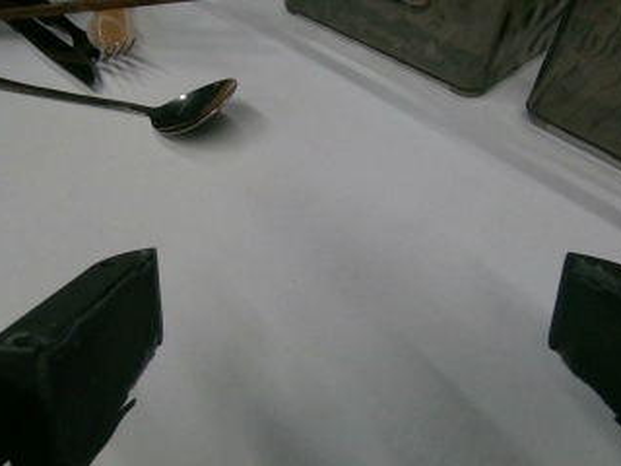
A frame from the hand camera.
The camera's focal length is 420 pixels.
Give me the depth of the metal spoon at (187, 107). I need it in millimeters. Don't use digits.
one hundred ninety-three millimetres
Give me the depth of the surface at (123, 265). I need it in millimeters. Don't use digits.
seventy-three millimetres
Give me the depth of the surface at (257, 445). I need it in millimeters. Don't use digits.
one hundred thirteen millimetres
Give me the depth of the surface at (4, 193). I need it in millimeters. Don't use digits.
one hundred eighty millimetres
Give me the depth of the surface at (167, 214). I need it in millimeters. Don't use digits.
one hundred sixty-seven millimetres
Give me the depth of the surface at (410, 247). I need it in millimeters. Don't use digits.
one hundred fifty-one millimetres
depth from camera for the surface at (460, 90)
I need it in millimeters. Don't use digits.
two hundred four millimetres
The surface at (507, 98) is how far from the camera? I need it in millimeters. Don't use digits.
two hundred three millimetres
